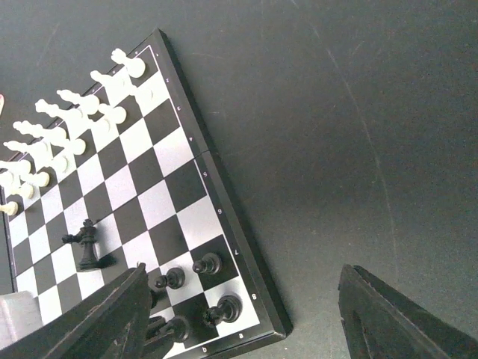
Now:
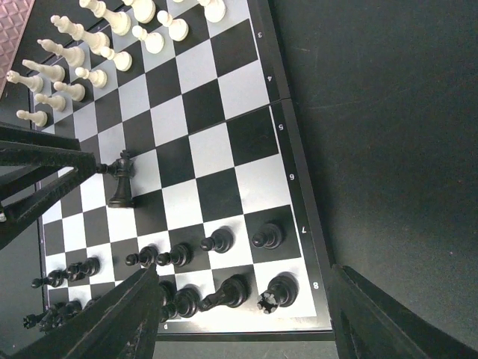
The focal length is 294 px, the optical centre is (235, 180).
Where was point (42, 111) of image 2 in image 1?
[13, 201]
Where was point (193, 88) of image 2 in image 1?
[135, 157]
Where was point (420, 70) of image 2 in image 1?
[296, 112]
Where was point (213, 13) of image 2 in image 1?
[143, 98]
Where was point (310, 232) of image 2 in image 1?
[241, 253]
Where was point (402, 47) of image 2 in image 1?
[280, 98]
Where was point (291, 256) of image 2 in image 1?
[231, 277]
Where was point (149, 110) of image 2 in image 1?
[104, 182]
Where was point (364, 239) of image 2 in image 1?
[286, 249]
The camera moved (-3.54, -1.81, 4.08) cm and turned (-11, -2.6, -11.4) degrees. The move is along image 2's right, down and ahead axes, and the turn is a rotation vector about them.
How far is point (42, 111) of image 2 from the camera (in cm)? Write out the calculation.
In image 1: (13, 201)
Lens distortion: small
Corrected for the turn = (13, 201) rotated by (11, 2.6, 11.4) degrees = (35, 102)
Parallax in y = 102 − 111 = -9 px, too small to triangulate
Depth ≈ 30.1 cm
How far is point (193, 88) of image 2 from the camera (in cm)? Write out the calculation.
In image 1: (135, 157)
Lens distortion: small
Corrected for the turn = (135, 157) rotated by (11, 2.6, 11.4) degrees = (158, 81)
Parallax in x = 158 − 193 = -35 px
Pixels from centre = 158 − 235 = -77 px
Depth = (focal length × move right − pixels from centre × move ahead) / parallax = (294 × (-3.54) − (-77) × 4.08) / (-35) = (-1040.76 − (-314.16)) / (-35) = -726.6 / (-35) = 20.8 cm
